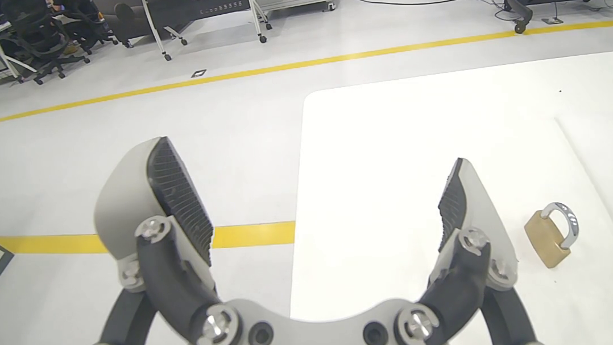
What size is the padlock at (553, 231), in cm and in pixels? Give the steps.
Real size ~ 4.4 cm
Edge pixels: (540, 210), (568, 254)
Apparent size = sqrt((568 - 540)**2 + (254 - 210)**2) = 52 px
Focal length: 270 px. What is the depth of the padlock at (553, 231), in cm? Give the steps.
Distance = focal length * real size / apparent size = 270 * 4.4 / 52 = 22.8 cm
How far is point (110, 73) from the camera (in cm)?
299.6
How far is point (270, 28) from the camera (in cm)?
302.6
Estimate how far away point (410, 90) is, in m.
0.476
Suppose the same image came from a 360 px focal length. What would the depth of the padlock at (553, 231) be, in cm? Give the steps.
Distance = focal length * real size / apparent size = 360 * 4.4 / 52 = 30.5 cm
